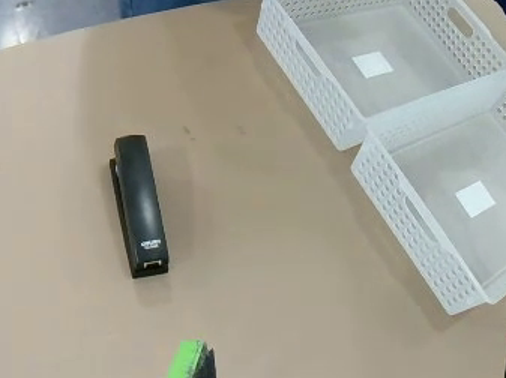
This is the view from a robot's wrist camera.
End to end, the small black stapler spans about 12 cm.
